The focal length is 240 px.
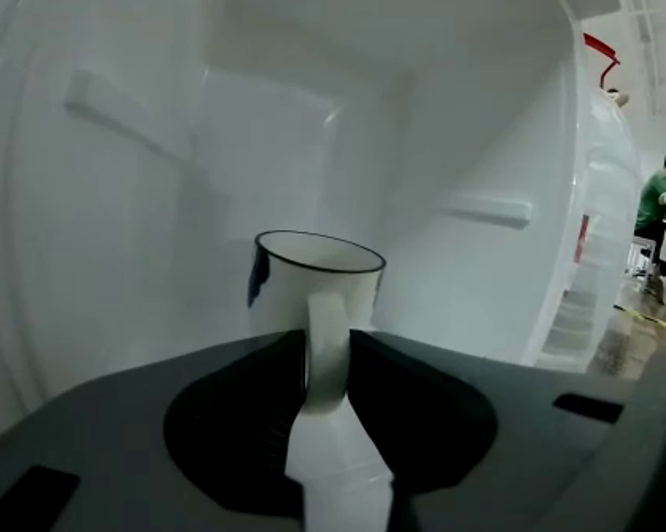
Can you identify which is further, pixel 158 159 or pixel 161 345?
pixel 161 345

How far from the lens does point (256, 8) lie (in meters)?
0.122

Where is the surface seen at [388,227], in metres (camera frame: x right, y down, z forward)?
(0.056, -0.037, 0.236)

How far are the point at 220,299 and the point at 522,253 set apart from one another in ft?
0.772

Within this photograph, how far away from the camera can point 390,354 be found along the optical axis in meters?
0.081

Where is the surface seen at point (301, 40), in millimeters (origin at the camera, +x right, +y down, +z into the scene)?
(-27, -192, 149)

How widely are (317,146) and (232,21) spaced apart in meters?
0.133

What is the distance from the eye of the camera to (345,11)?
0.427 ft

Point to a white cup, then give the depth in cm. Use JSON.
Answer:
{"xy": [315, 278], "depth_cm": 10.8}

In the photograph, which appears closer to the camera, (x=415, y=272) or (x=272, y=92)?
(x=272, y=92)

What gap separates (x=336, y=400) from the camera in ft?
0.326

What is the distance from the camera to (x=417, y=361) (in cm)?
7.5

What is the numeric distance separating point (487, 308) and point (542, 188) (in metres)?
0.088

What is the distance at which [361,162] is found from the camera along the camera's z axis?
0.692 feet

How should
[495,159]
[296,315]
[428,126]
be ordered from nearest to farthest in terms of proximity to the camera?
1. [296,315]
2. [495,159]
3. [428,126]

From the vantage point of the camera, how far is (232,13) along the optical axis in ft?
0.391

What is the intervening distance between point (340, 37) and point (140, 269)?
270 millimetres

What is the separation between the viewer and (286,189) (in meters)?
0.195
